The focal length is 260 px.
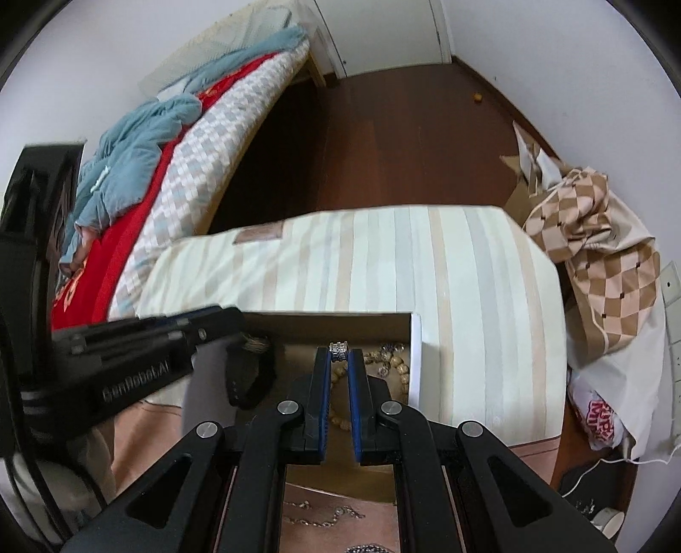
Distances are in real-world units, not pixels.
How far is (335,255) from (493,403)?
21.0cm

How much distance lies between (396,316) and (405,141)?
1.10 m

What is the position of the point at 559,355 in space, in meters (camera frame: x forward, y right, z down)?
(0.162, 0.191, 0.058)

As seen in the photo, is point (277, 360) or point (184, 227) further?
point (184, 227)

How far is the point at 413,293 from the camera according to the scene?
0.768 ft

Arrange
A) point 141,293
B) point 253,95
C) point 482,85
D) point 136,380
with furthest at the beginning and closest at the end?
point 482,85, point 253,95, point 141,293, point 136,380

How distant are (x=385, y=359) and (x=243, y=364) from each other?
11.7 cm

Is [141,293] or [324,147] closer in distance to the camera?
[141,293]

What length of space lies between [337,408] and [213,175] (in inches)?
22.27

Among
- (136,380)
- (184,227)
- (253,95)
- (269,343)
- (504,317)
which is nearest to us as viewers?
(136,380)

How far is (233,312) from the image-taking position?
164 millimetres

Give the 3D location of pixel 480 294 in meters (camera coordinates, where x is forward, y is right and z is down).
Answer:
(0.209, 0.126, 0.005)

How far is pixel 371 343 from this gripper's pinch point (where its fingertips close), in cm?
9.5

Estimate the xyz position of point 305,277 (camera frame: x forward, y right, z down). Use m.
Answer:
(0.277, -0.035, -0.012)

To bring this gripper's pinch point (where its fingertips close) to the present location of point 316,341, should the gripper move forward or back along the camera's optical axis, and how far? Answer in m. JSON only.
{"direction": "forward", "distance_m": 0.107}

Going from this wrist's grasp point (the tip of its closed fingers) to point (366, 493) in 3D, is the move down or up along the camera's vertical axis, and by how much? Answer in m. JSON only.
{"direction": "down", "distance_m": 0.092}

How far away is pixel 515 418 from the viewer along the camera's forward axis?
0.518 feet

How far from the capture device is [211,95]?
0.85 meters

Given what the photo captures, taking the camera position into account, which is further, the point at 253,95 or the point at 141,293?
the point at 253,95

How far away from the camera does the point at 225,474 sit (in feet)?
0.17

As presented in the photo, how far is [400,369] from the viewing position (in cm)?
20.2

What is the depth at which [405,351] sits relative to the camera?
21.0 cm

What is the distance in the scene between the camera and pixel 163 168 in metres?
0.52

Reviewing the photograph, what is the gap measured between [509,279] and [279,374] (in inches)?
9.14

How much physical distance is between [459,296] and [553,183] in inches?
23.48

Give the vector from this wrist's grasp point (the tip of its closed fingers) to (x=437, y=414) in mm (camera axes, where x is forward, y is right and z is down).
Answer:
(55, 79, 64)

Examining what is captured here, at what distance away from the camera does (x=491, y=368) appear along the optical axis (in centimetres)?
18.3
